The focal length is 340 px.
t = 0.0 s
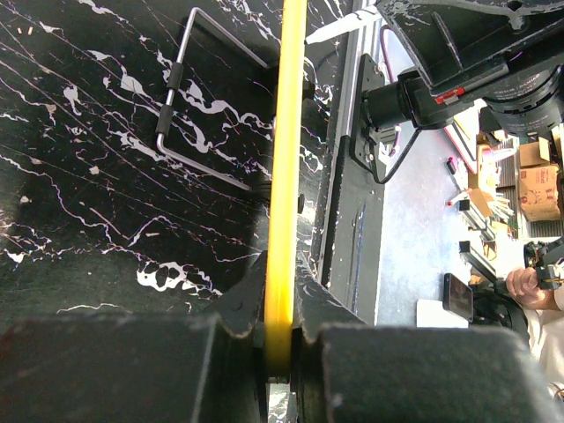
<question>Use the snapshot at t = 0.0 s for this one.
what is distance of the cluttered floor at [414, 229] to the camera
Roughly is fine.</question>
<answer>~65cm</answer>
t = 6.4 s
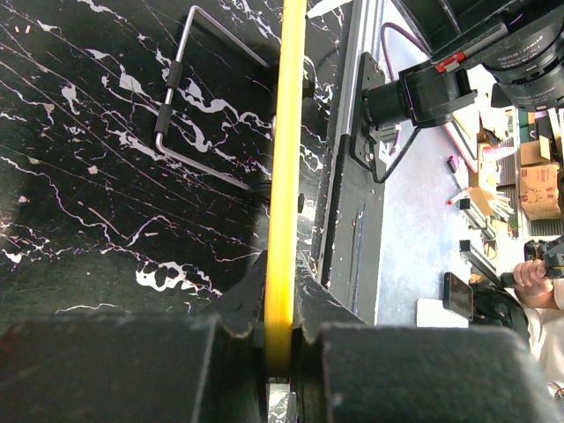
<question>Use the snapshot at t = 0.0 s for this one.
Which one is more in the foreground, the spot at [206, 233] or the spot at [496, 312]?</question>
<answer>the spot at [206, 233]</answer>
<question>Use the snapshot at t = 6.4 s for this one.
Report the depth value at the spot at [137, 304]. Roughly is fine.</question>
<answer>~26cm</answer>
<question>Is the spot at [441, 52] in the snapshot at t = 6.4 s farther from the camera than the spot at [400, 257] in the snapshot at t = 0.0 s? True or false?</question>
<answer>false</answer>
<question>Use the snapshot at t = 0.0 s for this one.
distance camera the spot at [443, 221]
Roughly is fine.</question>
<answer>~77cm</answer>
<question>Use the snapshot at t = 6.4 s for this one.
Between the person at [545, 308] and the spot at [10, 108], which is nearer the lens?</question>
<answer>the spot at [10, 108]</answer>
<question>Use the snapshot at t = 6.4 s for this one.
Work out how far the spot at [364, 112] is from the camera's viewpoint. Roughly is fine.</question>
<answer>~53cm</answer>
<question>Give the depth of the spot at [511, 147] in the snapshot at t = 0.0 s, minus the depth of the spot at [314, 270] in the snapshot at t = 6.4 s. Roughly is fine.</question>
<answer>260cm</answer>
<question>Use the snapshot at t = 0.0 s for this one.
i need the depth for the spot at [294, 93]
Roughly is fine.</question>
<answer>~9cm</answer>
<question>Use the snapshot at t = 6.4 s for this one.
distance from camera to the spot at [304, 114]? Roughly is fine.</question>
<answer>~44cm</answer>
